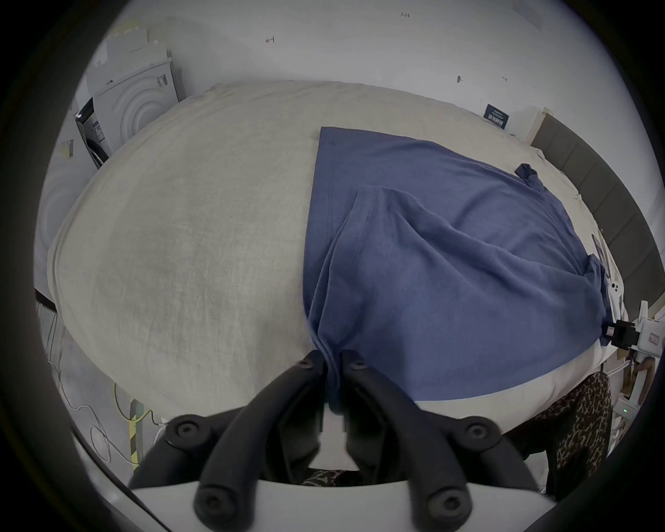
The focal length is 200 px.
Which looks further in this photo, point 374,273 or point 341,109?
point 341,109

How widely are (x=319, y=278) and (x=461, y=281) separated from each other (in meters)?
0.114

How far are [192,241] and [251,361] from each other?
11.6 centimetres

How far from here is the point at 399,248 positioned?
151 mm

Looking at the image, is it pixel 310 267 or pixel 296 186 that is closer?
pixel 310 267

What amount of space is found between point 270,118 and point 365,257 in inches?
12.96

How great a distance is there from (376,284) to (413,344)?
4.8 cm

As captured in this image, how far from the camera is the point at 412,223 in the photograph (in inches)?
6.51

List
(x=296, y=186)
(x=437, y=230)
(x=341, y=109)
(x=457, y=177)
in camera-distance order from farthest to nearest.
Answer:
(x=341, y=109)
(x=457, y=177)
(x=296, y=186)
(x=437, y=230)

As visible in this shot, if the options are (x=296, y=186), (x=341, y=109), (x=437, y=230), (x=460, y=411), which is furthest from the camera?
(x=341, y=109)

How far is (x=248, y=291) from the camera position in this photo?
128 millimetres

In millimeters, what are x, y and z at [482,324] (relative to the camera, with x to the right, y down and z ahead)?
(121, 47, 124)

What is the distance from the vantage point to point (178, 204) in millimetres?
167

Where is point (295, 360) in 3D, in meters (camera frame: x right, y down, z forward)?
(-0.022, 0.057, 0.108)

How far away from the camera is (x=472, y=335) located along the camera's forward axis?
0.120m

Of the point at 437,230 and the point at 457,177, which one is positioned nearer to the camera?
the point at 437,230

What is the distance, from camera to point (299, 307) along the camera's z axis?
0.125 meters

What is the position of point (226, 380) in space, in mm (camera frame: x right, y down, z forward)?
(-67, 72, 98)

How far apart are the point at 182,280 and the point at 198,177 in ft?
0.474

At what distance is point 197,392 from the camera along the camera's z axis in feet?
0.298

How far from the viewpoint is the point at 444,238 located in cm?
15.6

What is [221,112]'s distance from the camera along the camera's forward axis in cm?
33.2

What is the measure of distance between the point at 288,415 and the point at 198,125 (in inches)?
20.42
